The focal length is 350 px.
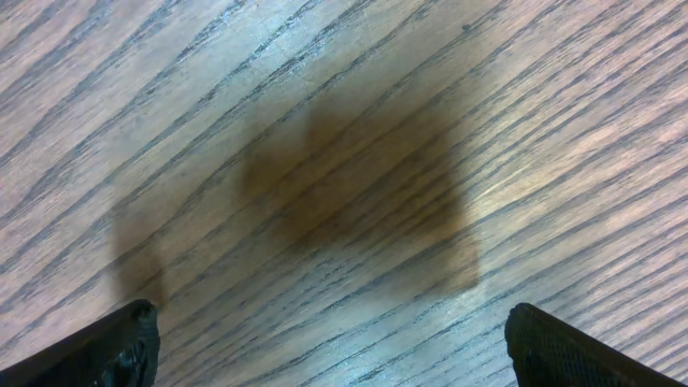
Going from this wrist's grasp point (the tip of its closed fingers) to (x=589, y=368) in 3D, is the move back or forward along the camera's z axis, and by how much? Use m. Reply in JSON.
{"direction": "back", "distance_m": 0.029}

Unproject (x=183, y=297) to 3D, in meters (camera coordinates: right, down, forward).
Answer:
(-0.048, 0.032, 0.106)

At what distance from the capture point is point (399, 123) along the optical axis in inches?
3.83

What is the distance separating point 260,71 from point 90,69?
44 millimetres

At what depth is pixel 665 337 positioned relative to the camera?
11.7 cm

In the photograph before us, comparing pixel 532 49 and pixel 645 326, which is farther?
pixel 645 326

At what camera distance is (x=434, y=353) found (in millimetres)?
114

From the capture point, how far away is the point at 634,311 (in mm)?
115

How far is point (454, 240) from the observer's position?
4.17 inches

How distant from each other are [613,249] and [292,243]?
10.1cm

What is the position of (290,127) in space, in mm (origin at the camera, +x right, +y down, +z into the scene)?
(-14, -18, 96)

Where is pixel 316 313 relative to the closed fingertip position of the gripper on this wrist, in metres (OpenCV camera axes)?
(-0.007, 0.003, 0.014)

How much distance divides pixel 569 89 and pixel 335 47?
0.219ft

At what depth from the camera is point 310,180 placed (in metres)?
0.100

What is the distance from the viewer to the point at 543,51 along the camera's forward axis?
0.095 metres

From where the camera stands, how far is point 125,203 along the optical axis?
98 millimetres

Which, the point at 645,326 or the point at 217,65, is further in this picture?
the point at 645,326

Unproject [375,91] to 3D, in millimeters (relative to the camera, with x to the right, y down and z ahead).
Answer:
(10, -27, 95)

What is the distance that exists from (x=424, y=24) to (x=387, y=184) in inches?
1.74

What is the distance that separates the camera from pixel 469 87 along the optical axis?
0.096 meters

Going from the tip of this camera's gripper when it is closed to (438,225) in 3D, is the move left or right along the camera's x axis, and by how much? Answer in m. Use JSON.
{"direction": "right", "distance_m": 0.029}

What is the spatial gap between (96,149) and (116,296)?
44 mm

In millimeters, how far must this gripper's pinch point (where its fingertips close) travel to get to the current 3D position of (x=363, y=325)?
19
